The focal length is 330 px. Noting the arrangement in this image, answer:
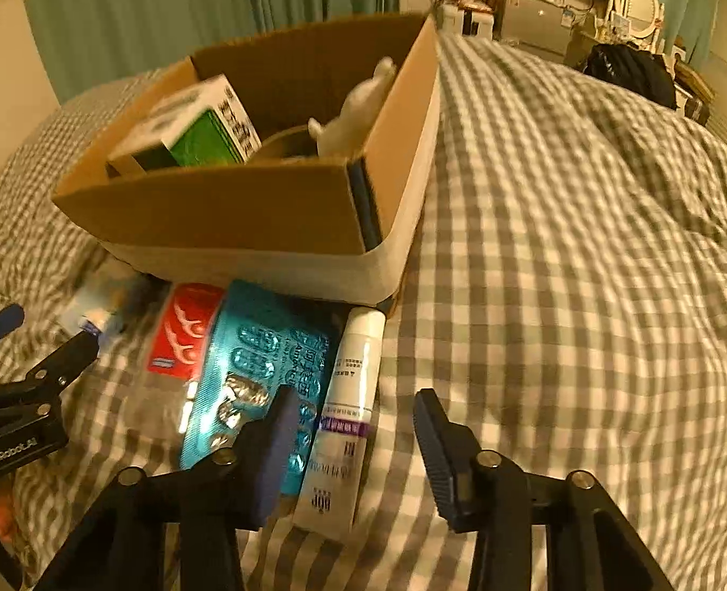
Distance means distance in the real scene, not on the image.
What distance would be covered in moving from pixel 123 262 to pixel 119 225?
82mm

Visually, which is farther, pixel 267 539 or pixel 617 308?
pixel 617 308

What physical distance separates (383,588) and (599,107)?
48.4 centimetres

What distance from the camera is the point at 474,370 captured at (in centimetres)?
15.7

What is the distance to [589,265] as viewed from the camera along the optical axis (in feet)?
0.54

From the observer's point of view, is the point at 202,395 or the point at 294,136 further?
the point at 294,136

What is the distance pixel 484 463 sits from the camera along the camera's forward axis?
0.07 metres

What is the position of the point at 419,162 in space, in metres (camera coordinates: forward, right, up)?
(0.158, 0.029, 0.069)

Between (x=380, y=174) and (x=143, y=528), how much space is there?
11.8 centimetres

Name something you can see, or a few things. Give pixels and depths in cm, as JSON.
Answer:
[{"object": "open cardboard box", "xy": [229, 208], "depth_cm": 11.0}, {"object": "blue tissue pack", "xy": [100, 303], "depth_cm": 18.0}, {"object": "white plush toy", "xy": [357, 107], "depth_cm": 14.2}, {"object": "teal blister pack", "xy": [261, 373], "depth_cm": 14.3}, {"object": "green-and-white carton", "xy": [192, 122], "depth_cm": 16.8}, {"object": "tape roll", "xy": [287, 141], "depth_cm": 22.3}]

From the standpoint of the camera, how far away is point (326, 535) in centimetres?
12.1

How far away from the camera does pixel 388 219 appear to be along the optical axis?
11.9 centimetres

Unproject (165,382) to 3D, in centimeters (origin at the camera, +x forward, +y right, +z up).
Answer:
(12.2, -8.7, -3.8)

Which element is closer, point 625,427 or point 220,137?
point 625,427

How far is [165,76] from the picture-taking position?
0.20 meters

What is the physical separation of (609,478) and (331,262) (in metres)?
0.17

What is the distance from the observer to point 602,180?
0.723 feet

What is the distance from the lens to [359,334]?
16.1cm
